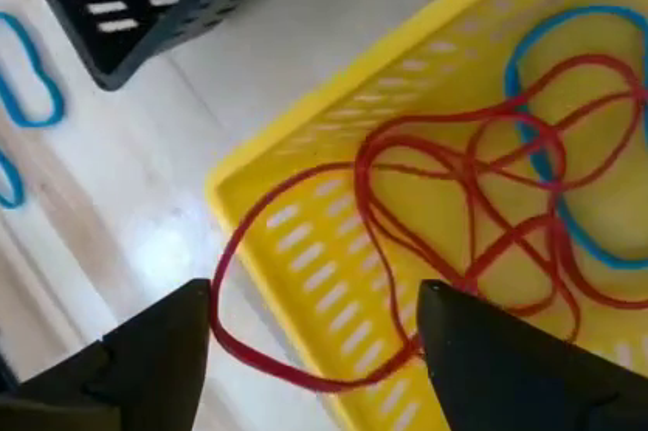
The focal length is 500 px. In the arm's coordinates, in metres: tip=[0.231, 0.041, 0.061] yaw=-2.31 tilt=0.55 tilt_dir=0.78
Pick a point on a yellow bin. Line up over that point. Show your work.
Yellow bin: pixel (312, 256)
Where the gripper would land: (413, 209)
Error right in the image ≈ -0.019 m
Error up in the image ≈ -0.008 m
Image right, in the arm's axes = (cos(yaw), sin(yaw)) = (cos(-2.31), sin(-2.31)) = (-0.674, -0.739)
Image up, in the arm's axes = (-sin(yaw), cos(yaw)) = (0.739, -0.674)
Move = error right × image right + error up × image up = -0.019 × (-0.674, -0.739) + (-0.008) × (0.739, -0.674) = (0.007, 0.019) m
Goal = tip + move = (0.231, 0.041) + (0.007, 0.019) = (0.238, 0.060) m
Distance to move = √(0.007² + 0.019²) = 0.02025 m
Already lined up (within 0.02 m)? 0.02025 ≥ 0.02, so no
